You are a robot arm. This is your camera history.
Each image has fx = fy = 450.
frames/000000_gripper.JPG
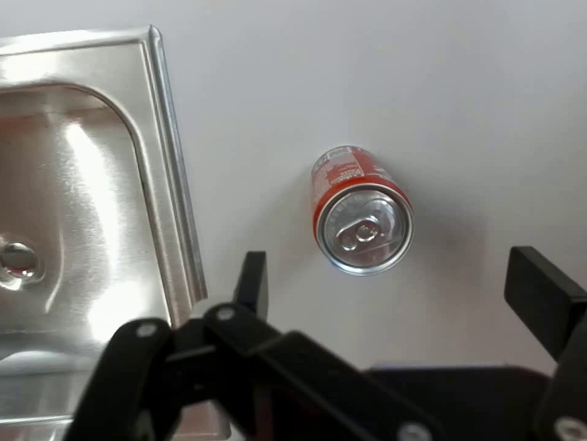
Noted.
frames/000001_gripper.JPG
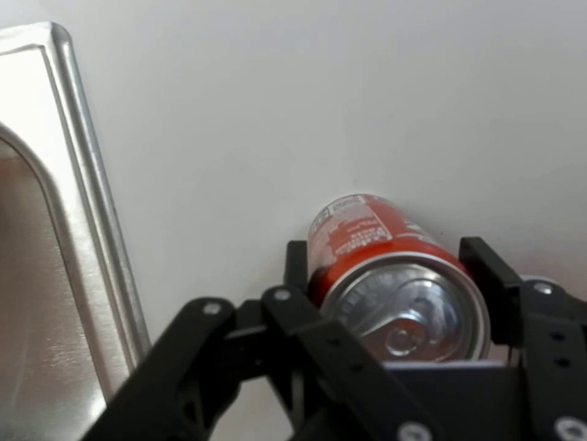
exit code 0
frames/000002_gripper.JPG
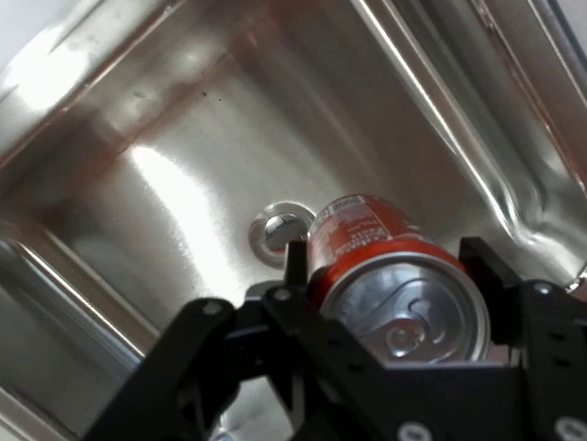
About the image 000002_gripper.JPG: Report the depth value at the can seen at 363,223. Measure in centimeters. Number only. 16.4
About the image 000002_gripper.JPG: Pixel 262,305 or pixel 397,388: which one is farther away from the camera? pixel 262,305
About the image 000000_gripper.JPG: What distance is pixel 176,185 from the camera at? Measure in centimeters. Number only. 34.6
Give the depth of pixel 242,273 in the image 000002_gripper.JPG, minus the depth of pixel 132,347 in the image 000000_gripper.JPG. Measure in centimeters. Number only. 30.5
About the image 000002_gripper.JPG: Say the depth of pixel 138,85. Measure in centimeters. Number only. 34.3
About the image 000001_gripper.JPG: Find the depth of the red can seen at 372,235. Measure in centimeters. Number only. 15.2
